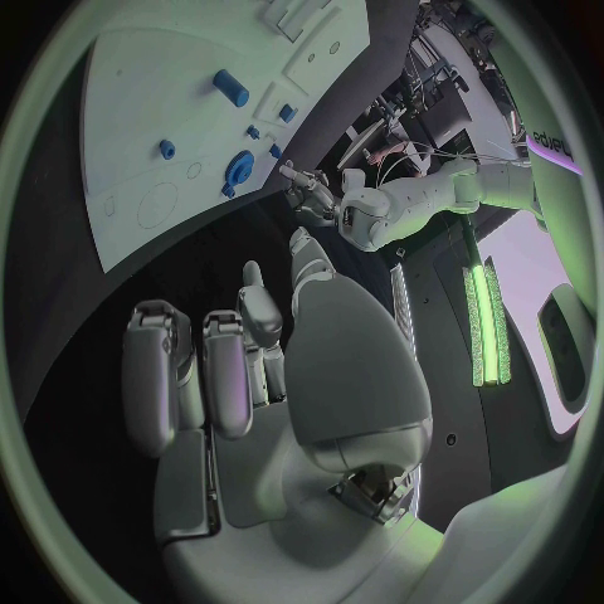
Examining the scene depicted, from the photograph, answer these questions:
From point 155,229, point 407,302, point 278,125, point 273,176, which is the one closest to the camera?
point 155,229

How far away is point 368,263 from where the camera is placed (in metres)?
2.000

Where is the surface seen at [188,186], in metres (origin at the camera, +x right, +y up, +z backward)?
(-0.157, 0.132, -0.192)

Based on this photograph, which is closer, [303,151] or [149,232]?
[149,232]

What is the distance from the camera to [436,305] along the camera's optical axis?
149.8 cm

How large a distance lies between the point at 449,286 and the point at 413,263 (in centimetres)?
87.6

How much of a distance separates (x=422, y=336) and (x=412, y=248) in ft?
4.926

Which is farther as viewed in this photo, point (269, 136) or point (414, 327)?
point (414, 327)

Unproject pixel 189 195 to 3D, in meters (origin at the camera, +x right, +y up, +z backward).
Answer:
(-0.165, 0.129, -0.208)

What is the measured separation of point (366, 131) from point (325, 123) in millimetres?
1229

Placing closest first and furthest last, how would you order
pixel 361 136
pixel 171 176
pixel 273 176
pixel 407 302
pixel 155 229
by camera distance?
pixel 171 176, pixel 155 229, pixel 273 176, pixel 361 136, pixel 407 302

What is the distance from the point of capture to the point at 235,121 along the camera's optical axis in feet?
0.559

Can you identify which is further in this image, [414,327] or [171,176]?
[414,327]

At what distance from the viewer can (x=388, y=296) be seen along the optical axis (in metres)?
2.160

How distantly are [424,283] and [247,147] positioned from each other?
2.343 metres

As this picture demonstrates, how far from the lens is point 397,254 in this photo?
247.7 cm

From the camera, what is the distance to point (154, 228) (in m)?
0.182

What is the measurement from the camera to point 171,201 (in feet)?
0.600

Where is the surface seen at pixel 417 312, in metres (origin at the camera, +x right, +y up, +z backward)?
(1.377, -0.102, -1.671)

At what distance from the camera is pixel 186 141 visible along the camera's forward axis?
131 mm

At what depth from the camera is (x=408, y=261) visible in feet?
7.884

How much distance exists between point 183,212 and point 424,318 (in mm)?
2053

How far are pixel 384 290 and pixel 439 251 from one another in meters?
1.013
